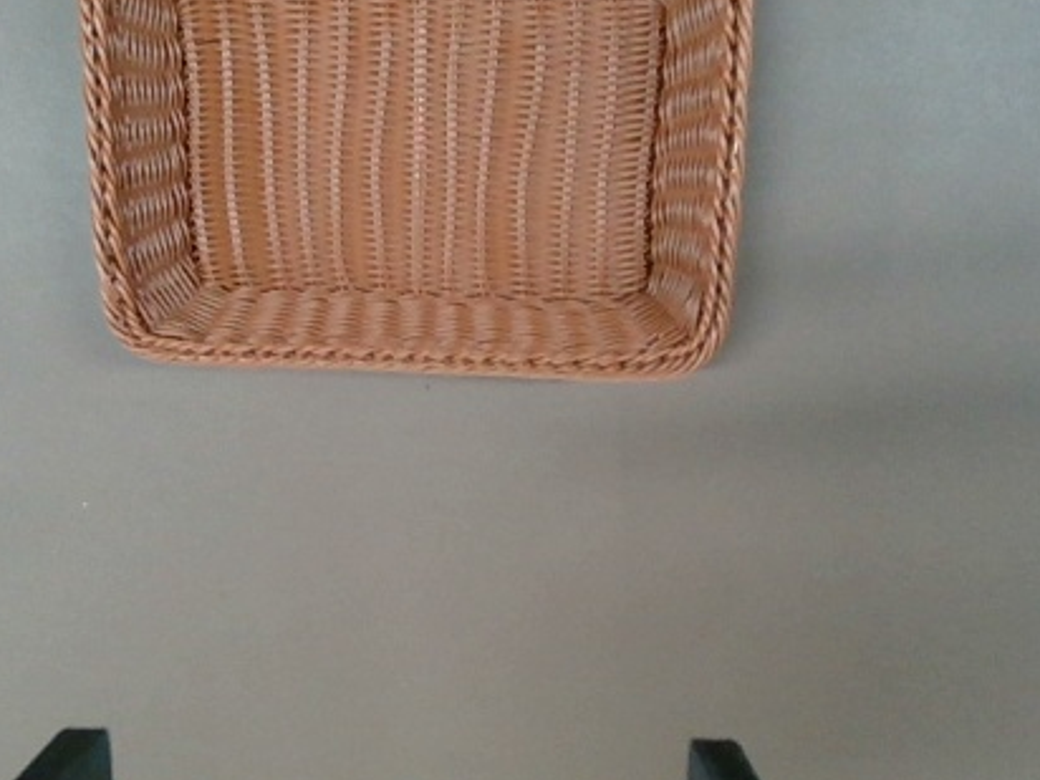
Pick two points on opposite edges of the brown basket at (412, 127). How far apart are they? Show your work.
Actual size ≈ 34.3 cm
Edge pixels: (90, 123), (744, 137)
Size in the image = √((744 − 90)² + (137 − 123)²) = 654 px
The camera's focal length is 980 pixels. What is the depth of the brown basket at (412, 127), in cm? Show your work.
Distance from the camera = focal length × actual size / size in the image = 980 × 34.3 / 654 = 51.4 cm
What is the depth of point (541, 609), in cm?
63.8
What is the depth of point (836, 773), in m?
0.66
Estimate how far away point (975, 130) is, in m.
0.56
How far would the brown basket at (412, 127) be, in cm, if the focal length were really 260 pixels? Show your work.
Distance from the camera = focal length × actual size / size in the image = 260 × 34.3 / 654 = 13.6 cm
